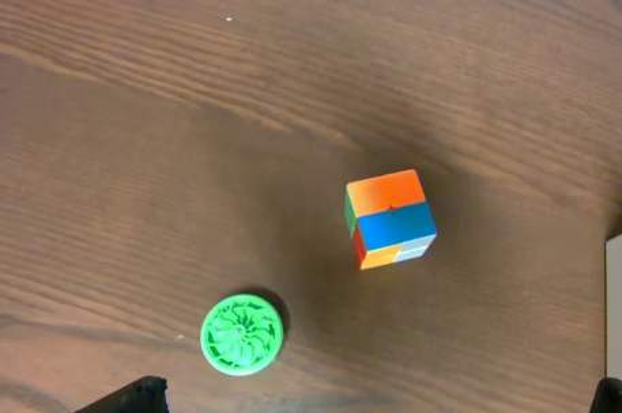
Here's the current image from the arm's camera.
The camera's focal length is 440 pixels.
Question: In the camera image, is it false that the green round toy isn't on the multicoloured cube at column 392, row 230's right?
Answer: no

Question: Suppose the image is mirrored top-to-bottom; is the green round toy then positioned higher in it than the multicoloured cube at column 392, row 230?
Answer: yes

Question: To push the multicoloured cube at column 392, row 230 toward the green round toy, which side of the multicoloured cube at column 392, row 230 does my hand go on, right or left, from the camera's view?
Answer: right

